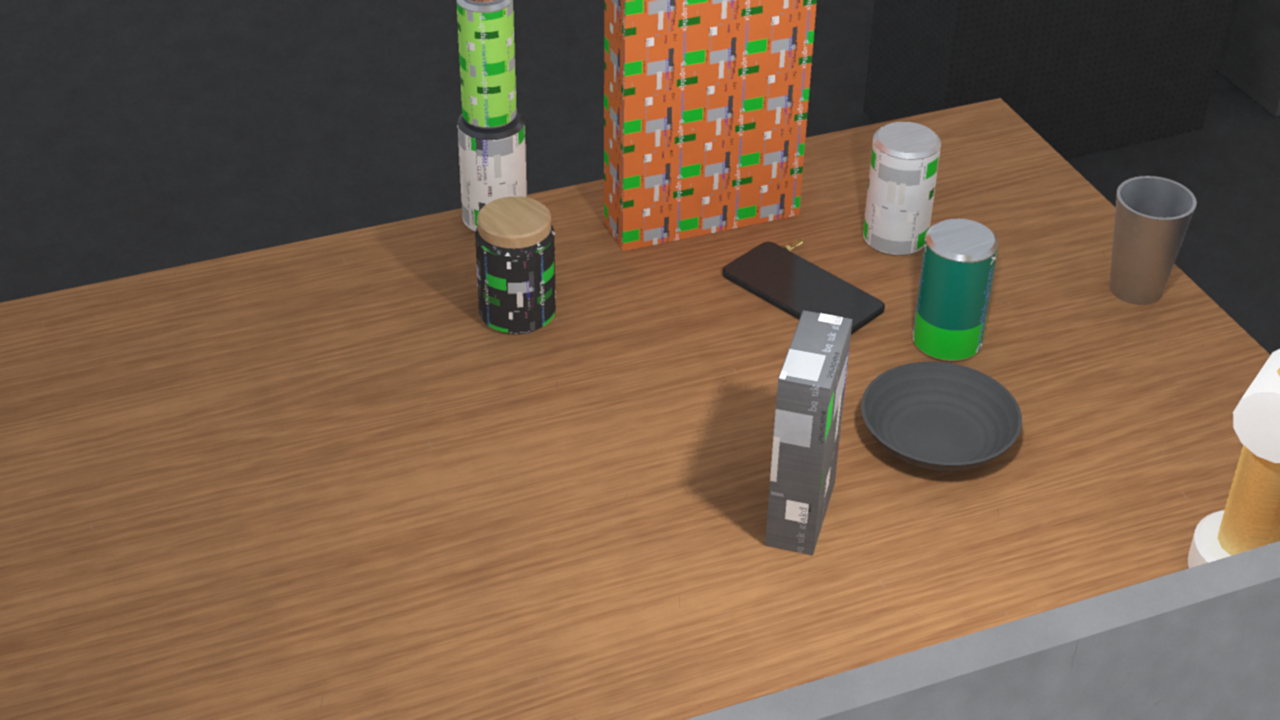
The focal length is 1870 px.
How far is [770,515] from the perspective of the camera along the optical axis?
1.53 m

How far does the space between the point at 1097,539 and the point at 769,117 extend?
21.38 inches

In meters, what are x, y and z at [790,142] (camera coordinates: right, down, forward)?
(0.151, -0.218, 1.873)

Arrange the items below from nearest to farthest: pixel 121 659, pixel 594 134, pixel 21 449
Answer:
pixel 121 659
pixel 21 449
pixel 594 134

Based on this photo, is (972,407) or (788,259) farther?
(788,259)

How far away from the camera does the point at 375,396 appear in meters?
1.70

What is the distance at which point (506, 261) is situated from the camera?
171.2 centimetres

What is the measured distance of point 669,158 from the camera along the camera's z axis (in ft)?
6.00

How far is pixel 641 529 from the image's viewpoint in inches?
61.68

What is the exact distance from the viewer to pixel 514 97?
1.82m

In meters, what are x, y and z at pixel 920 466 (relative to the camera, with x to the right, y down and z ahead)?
(0.241, 0.091, 1.605)

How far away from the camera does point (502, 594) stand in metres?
1.51

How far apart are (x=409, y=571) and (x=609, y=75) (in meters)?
0.55

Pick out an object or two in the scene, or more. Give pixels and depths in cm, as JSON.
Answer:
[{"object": "can", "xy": [954, 289], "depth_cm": 169.3}, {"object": "phone", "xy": [800, 285], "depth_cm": 182.6}]

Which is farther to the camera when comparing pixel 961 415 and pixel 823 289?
pixel 823 289

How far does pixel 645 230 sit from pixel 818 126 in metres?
1.81

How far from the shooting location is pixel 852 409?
1693mm

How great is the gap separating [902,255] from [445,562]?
23.98 inches
